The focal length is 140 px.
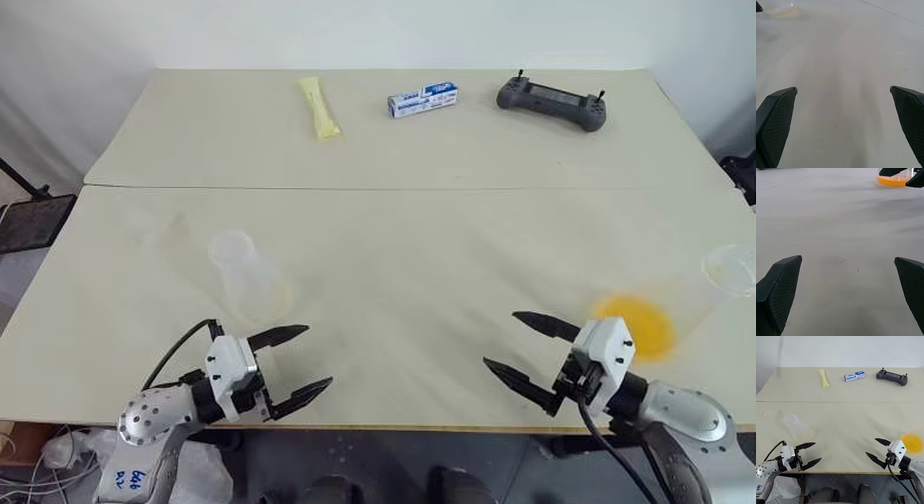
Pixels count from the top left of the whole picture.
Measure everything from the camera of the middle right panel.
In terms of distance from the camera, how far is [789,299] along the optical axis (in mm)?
75

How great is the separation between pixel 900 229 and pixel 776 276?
0.638 ft

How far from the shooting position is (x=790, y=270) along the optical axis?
0.077 m

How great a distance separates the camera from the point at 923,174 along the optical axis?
0.742ft

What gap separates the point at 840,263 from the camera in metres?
0.145

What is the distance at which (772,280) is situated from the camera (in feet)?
0.207

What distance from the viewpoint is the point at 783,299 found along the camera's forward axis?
68mm

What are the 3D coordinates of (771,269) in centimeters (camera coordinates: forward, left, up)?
(7.1, 3.5, -0.9)

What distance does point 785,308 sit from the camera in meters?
0.069

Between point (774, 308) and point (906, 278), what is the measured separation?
7.5 centimetres

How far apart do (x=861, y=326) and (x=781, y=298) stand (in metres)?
0.057

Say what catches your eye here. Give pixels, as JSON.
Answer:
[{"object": "orange liquid", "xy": [894, 181]}]

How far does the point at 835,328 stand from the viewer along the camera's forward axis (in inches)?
3.42

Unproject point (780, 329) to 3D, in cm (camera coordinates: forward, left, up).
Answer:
(6.5, 2.8, -3.7)
